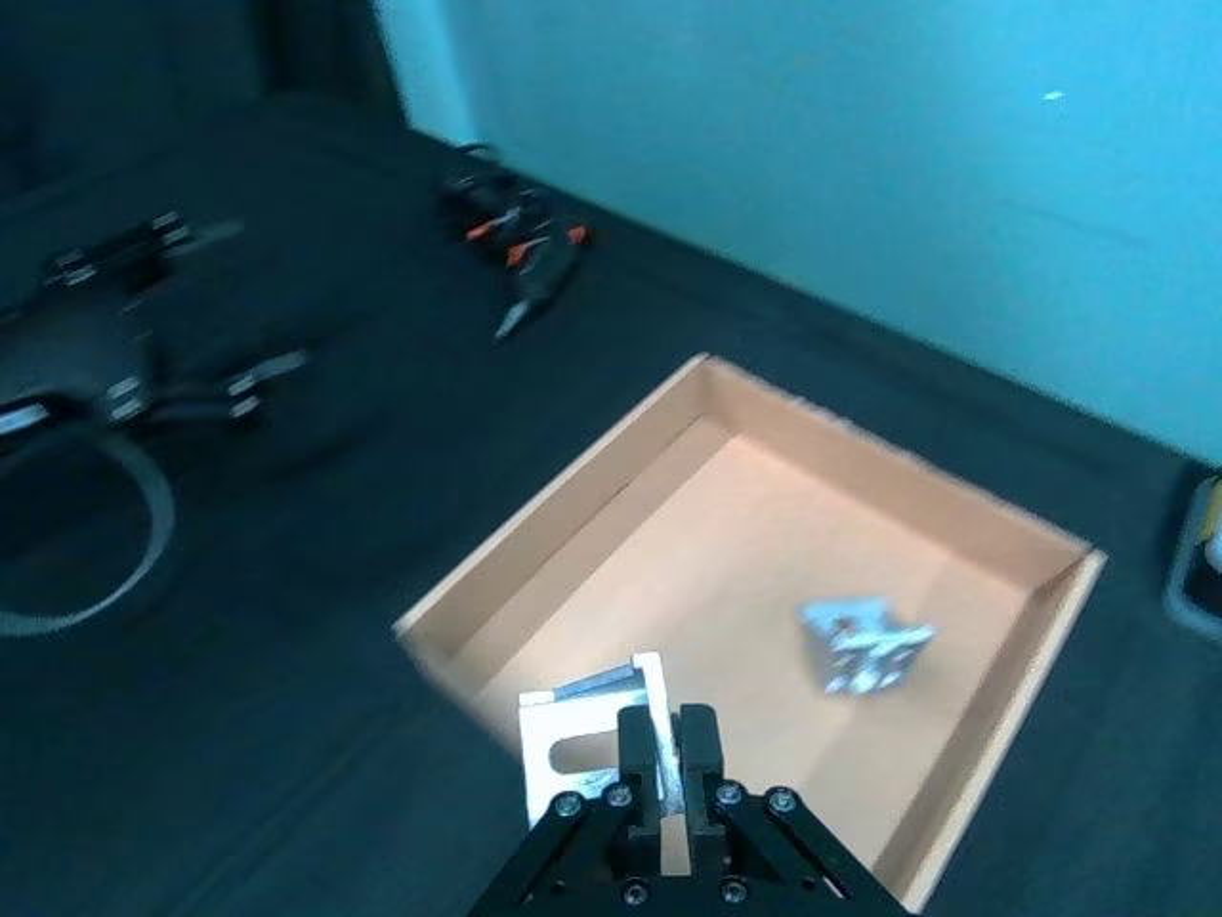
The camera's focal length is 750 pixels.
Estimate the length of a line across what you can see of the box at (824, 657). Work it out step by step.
True size ≈ 20.3 cm
Edge pixels: (523, 507), (1005, 747)
Apparent size = √((1005 - 523)² + (747 - 507)²) = 538 px
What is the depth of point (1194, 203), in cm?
54.2
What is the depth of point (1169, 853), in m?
0.267
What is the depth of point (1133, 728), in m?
0.296
